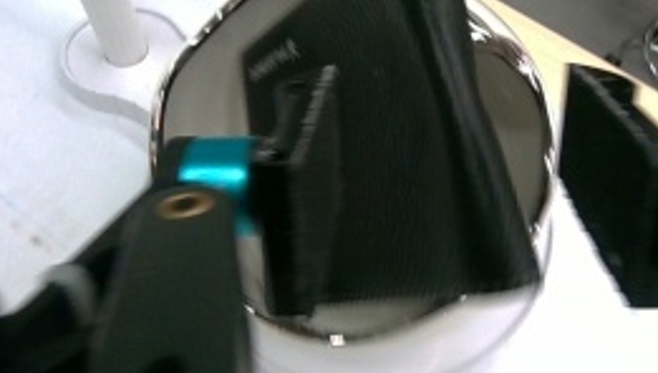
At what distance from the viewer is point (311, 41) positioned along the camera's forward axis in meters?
0.163

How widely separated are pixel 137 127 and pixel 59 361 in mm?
222

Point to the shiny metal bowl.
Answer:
[379,344]

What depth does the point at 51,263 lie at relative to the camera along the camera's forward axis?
9.62 inches

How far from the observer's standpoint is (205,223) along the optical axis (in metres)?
0.074

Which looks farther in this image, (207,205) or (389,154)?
(389,154)

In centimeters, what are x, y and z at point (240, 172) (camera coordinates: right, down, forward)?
(-1.3, -0.2, 8.8)

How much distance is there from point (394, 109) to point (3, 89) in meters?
0.229

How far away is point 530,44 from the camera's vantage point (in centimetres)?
32.8

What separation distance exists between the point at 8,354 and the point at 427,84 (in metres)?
0.092

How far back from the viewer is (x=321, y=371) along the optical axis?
21.3 centimetres

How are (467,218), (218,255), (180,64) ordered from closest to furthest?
(218,255), (467,218), (180,64)

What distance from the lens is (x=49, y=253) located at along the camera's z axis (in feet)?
0.807

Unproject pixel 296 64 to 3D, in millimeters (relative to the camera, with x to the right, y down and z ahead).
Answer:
(-10, -38, 169)

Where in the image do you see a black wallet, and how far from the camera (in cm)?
[404,104], 13.2 cm

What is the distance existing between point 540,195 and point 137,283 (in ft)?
0.444

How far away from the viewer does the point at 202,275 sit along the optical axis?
6.5 centimetres

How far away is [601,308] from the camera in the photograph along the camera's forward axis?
23.8cm

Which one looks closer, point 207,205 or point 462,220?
point 207,205
